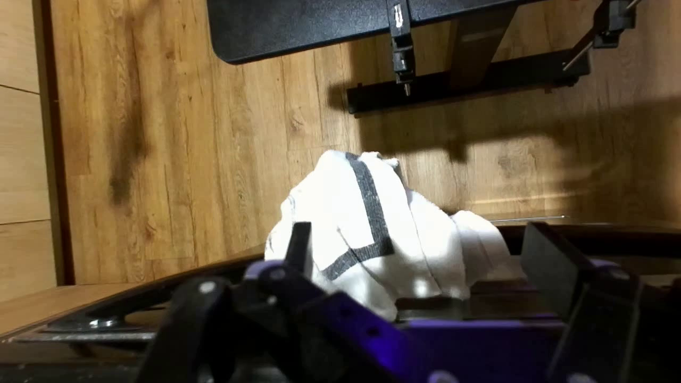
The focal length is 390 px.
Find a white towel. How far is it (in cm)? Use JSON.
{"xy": [396, 250], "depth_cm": 27.9}
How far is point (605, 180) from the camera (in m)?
1.03
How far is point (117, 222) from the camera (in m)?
1.36
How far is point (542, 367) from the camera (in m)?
0.08
